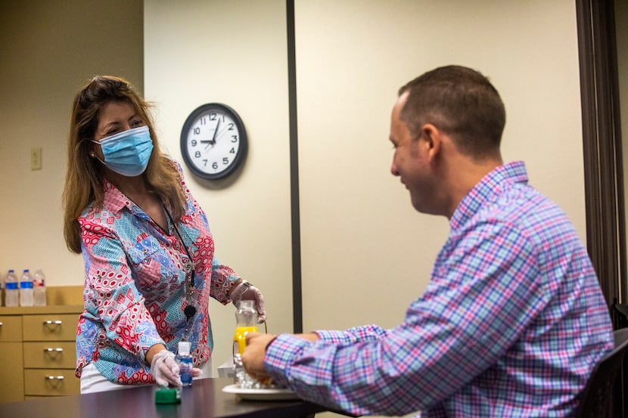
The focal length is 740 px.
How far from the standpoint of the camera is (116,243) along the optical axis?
2084mm

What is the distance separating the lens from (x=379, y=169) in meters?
3.61

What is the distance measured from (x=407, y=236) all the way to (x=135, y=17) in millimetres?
2865

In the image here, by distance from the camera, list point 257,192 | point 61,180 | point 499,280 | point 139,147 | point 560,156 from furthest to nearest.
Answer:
point 61,180
point 257,192
point 560,156
point 139,147
point 499,280

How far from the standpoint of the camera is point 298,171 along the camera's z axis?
12.3 feet

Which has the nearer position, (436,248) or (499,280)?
(499,280)

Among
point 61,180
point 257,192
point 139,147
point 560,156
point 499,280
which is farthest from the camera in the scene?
point 61,180

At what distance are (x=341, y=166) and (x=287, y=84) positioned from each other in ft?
2.88

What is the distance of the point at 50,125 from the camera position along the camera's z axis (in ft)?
18.1

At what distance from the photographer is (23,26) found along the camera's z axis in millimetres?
5656

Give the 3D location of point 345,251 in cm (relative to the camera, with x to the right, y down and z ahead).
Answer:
(15, 21, 364)

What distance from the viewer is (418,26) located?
354cm

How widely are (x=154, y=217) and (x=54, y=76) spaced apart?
373 centimetres

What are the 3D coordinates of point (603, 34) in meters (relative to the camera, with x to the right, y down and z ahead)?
(1.37, -0.82, 3.50)

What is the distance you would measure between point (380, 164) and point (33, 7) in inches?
135

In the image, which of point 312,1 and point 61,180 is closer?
point 312,1

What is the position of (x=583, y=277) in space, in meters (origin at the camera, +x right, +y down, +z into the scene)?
(0.41, 0.10, 1.12)

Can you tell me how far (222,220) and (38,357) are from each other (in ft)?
5.45

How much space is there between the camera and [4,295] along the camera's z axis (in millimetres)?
5426

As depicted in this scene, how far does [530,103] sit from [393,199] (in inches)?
30.4

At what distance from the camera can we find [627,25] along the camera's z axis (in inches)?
156

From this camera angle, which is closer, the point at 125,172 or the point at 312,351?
the point at 312,351

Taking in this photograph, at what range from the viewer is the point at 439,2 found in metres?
3.49
